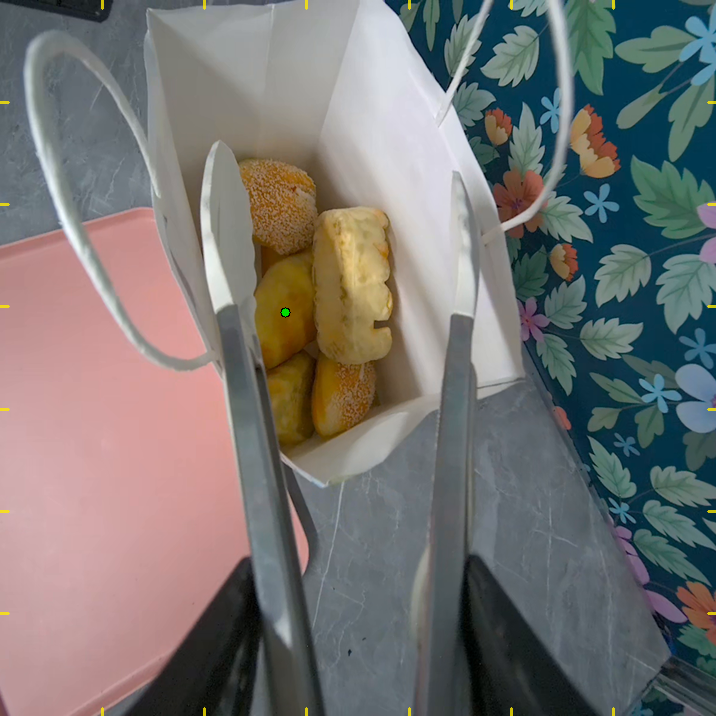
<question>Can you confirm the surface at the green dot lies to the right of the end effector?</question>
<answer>no</answer>
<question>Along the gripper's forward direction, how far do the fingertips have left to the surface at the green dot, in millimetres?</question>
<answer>around 232 mm</answer>
